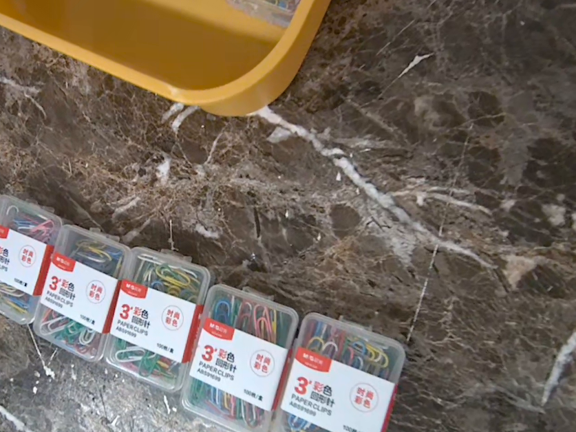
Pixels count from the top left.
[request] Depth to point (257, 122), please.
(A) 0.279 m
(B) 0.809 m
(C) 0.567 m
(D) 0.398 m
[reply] A
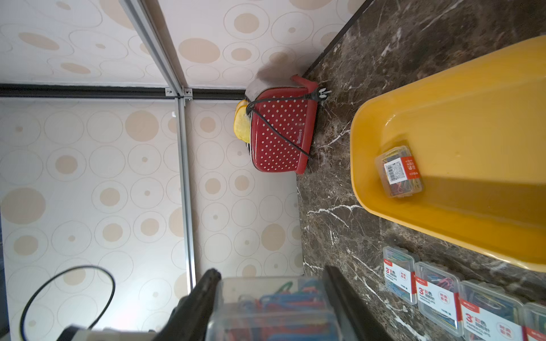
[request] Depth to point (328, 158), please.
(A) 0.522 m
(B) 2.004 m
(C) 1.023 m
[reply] A
